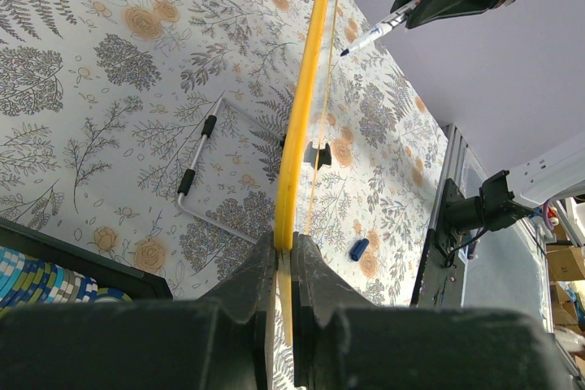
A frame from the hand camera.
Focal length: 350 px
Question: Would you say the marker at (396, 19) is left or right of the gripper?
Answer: Right.

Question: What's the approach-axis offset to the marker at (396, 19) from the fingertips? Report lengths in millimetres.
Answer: 192mm.

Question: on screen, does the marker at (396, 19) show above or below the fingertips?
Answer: Above.

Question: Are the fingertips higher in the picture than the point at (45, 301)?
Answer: Yes.

